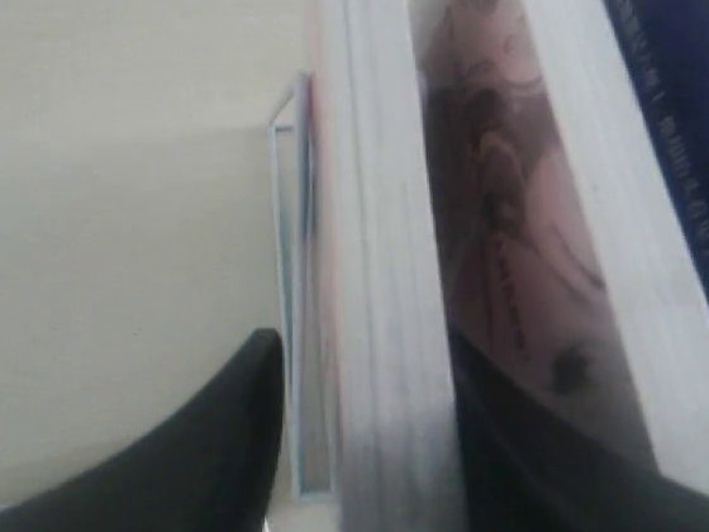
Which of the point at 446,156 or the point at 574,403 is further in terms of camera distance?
the point at 446,156

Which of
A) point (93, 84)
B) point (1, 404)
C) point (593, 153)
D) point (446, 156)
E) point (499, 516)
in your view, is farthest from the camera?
point (93, 84)

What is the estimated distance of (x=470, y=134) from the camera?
158mm

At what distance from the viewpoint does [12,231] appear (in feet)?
0.999

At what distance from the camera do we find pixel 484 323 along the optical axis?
156 mm

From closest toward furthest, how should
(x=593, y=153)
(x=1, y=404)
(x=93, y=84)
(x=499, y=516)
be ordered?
1. (x=499, y=516)
2. (x=593, y=153)
3. (x=1, y=404)
4. (x=93, y=84)

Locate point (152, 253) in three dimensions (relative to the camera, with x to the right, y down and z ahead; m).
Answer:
(-0.100, -0.006, 0.309)

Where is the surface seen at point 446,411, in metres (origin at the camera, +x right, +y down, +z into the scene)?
(0.013, 0.021, 0.091)

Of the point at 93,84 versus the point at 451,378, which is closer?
the point at 451,378

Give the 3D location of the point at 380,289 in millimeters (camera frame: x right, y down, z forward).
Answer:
(4, 4, 96)

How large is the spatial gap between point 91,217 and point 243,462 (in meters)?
0.256

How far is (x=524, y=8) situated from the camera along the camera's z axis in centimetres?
12.5

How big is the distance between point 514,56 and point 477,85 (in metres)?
0.020

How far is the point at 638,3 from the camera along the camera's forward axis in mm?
159

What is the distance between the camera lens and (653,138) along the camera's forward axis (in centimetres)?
15.5

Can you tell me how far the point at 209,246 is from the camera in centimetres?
31.4

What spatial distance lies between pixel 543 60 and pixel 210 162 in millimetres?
237

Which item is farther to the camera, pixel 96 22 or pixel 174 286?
pixel 96 22

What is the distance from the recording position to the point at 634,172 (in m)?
0.114

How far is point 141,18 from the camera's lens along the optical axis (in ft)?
1.150

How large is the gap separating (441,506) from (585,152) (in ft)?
0.221

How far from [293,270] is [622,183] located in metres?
0.217

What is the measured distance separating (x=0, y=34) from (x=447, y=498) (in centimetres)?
35.9
